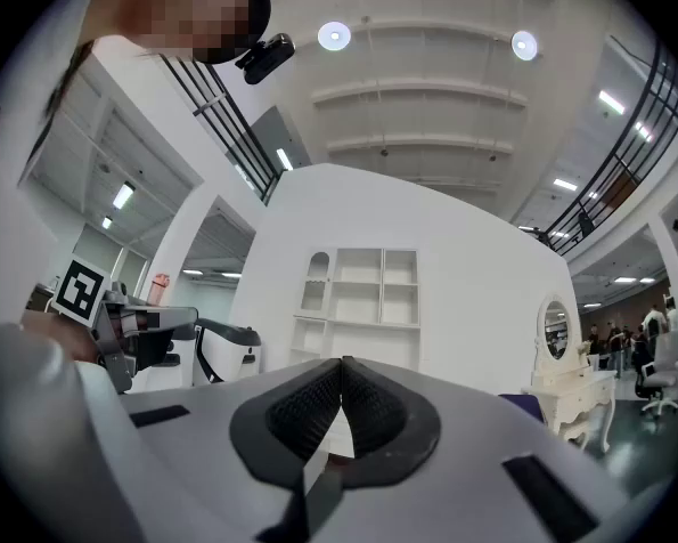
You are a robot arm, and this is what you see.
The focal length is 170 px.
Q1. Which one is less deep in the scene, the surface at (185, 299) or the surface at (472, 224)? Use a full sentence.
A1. Looking at the surface at (185, 299) and the surface at (472, 224), what sits nearer the lens is the surface at (472, 224).

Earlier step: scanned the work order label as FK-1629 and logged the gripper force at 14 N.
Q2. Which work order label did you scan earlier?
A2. FK-1629

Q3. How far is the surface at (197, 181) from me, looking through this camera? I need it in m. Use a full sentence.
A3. The camera is separated from the surface at (197, 181) by 1.45 m.

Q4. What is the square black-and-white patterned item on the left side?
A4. A fiducial marker

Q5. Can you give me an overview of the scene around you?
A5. I'm in a large, bright indoor space with high white ceilings and upper-level railings on both sides. Ahead is a white wall with a white shelving unit, and to the right a cream dressing table with an oval mirror. Some people are gathered in the background on the far right, and my dark gripper jaws are in front.

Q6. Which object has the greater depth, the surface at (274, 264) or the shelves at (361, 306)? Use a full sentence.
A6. Of the pair the surface at (274, 264) and the shelves at (361, 306), the one farther out is the surface at (274, 264).

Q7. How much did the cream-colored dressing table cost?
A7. I can't tell its price from the photo.

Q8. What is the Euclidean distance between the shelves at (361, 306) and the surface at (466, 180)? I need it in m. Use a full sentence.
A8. The shelves at (361, 306) and the surface at (466, 180) sit about 5.81 m from each other.

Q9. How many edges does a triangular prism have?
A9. Nine edges

